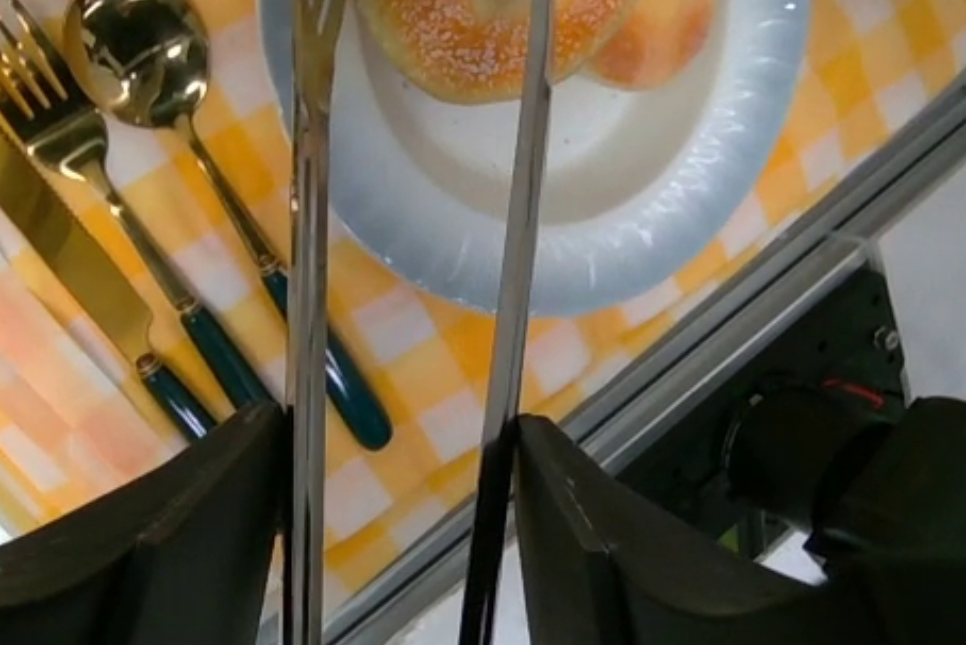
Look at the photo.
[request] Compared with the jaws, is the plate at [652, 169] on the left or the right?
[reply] right
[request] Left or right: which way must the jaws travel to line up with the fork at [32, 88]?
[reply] left
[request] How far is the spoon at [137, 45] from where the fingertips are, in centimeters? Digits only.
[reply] 14.7
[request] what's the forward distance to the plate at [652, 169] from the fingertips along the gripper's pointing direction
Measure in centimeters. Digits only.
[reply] 16.5
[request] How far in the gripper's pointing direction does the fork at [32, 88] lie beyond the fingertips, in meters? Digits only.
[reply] 0.120
